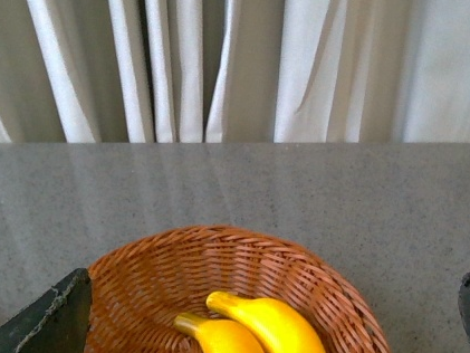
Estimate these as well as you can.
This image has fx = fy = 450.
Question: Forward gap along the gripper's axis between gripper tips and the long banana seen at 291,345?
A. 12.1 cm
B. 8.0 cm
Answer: A.

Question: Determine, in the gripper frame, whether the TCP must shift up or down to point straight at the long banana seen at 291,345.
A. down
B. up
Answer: A.

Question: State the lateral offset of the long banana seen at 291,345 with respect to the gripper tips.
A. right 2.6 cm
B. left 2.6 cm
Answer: A.

